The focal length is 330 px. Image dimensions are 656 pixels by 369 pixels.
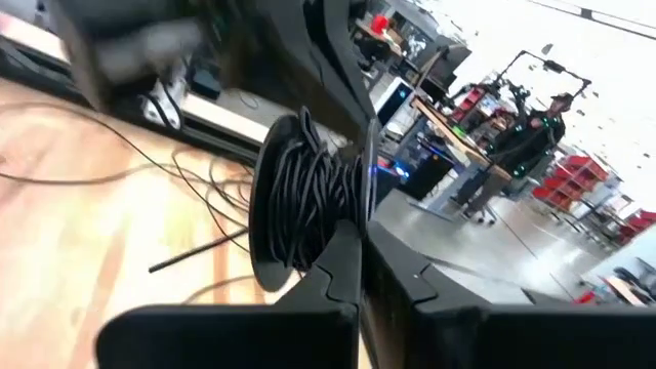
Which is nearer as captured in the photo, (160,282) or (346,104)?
(346,104)

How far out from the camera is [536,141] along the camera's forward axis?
128.19 inches

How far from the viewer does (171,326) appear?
0.034 m

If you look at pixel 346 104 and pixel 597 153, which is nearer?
pixel 346 104

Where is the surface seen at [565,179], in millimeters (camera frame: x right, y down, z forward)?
(3592, -41, 4949)

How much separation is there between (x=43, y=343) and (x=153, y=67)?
252 mm

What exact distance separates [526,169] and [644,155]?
2.477 m

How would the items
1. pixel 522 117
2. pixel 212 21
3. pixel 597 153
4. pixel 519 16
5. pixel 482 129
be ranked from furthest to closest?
pixel 597 153 → pixel 519 16 → pixel 482 129 → pixel 522 117 → pixel 212 21

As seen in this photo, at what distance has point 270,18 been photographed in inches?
5.47

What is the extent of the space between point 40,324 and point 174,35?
0.267 meters

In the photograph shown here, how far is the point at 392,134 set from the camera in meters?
3.971

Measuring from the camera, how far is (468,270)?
2898 millimetres

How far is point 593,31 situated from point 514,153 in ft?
6.540

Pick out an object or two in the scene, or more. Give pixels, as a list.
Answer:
- coiled cords (302,200)

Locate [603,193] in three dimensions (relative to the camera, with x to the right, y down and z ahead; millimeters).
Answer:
(4061, 156, 4822)

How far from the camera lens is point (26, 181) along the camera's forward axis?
337 millimetres

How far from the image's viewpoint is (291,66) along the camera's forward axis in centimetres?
15.2

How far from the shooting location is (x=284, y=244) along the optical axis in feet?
0.384
